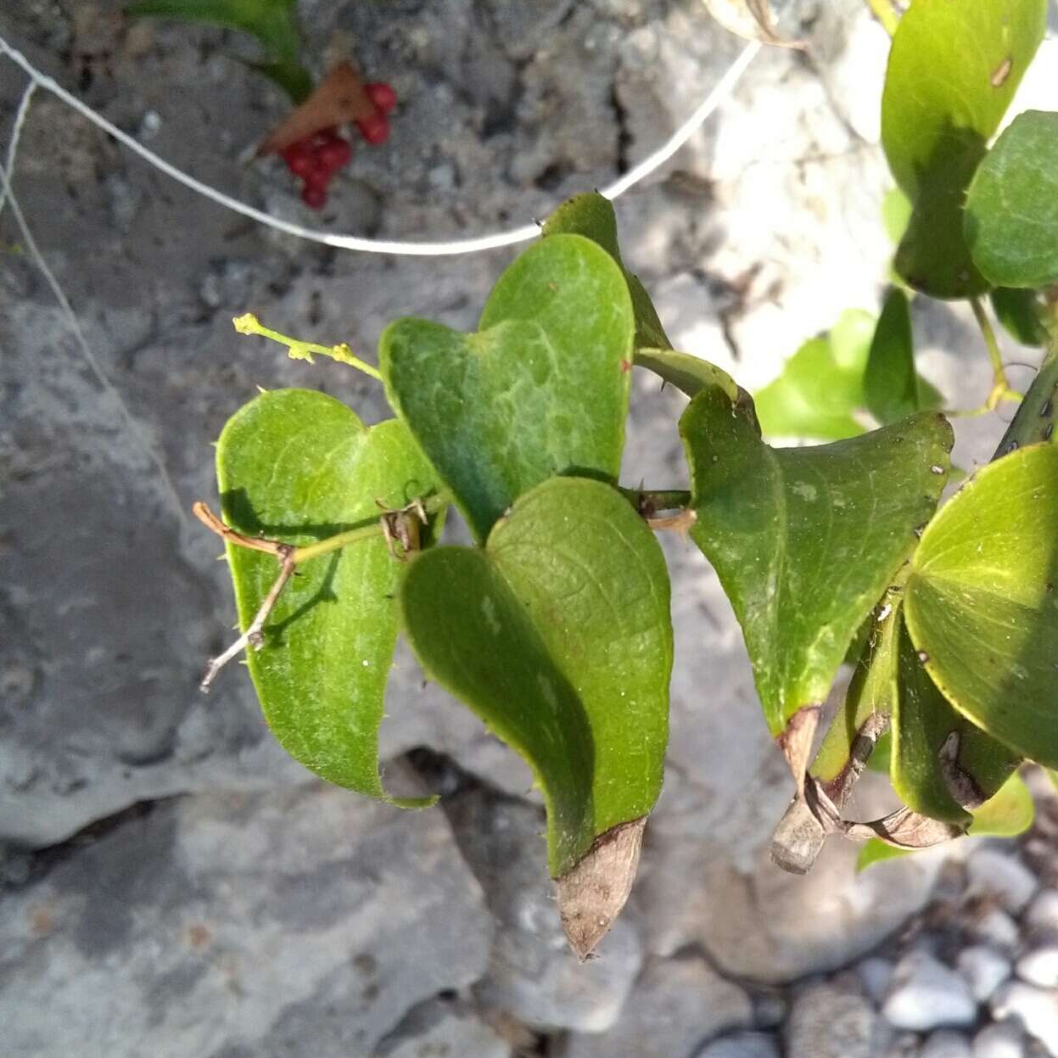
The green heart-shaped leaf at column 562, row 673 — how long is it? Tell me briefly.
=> 63 mm end to end.
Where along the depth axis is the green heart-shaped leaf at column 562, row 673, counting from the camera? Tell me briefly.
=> Somewhere near 223 mm.
